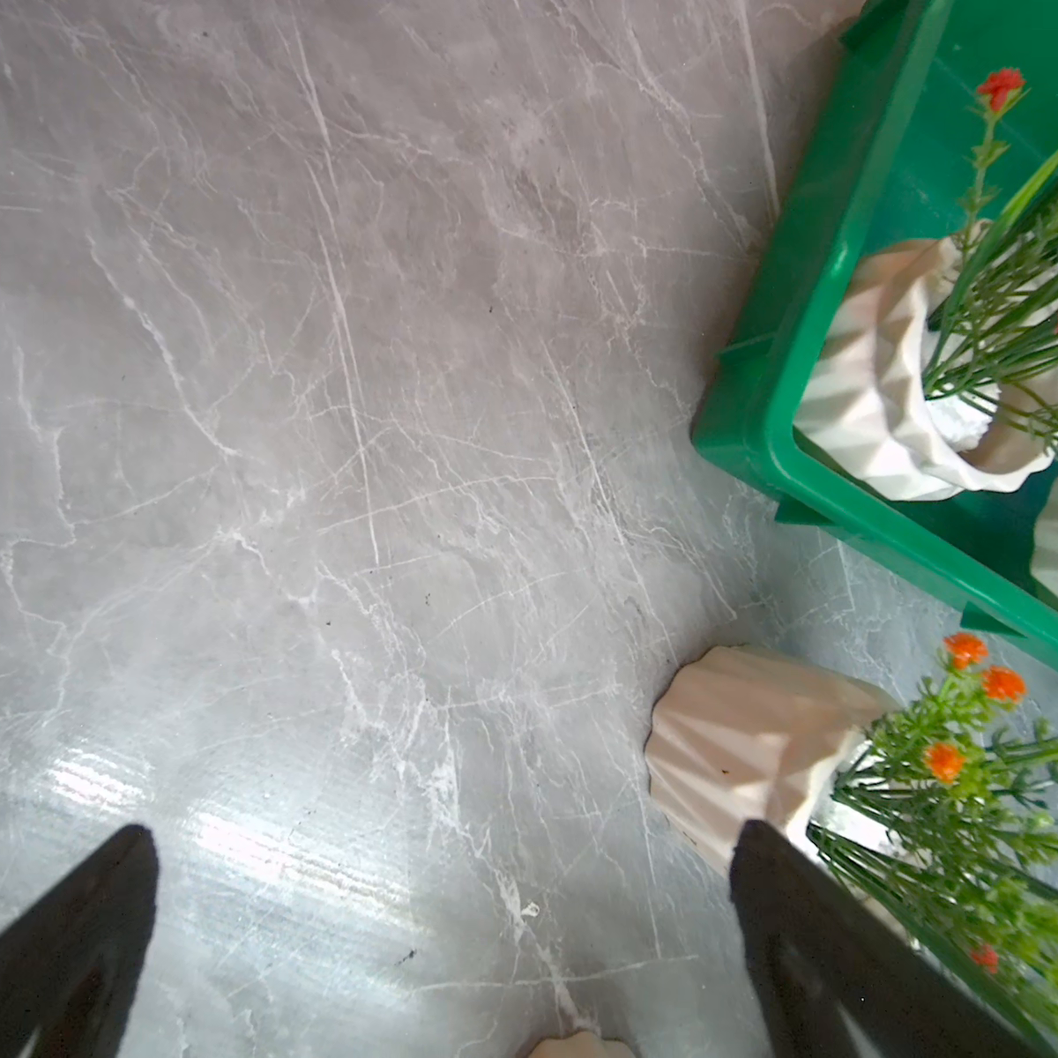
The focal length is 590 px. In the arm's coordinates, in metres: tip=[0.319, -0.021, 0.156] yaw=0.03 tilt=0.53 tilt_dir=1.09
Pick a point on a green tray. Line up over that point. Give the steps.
Green tray: at (904, 78)
Spot straight below the gripper: (351, 653)
Offset right in the picture: about 0.192 m
Offset up in the picture: about 0.196 m
Picture right, in the arm's axes = (cos(yaw), sin(yaw)) = (cos(0.03), sin(0.03)) = (1.000, 0.030)
Picture up, in the arm's axes = (-sin(yaw), cos(yaw)) = (-0.030, 1.000)
Move = offset right * picture right + offset up * picture up = 0.192 * (1.000, 0.030) + 0.196 * (-0.030, 1.000) = (0.186, 0.202) m
Goal = tip + move = (0.319, -0.021) + (0.186, 0.202) = (0.505, 0.181) m
Distance to move = sqrt(0.186^2 + 0.202^2) = 0.275 m
Lined up to begin with (within 0.02 m)? 0.275 >= 0.02, so no
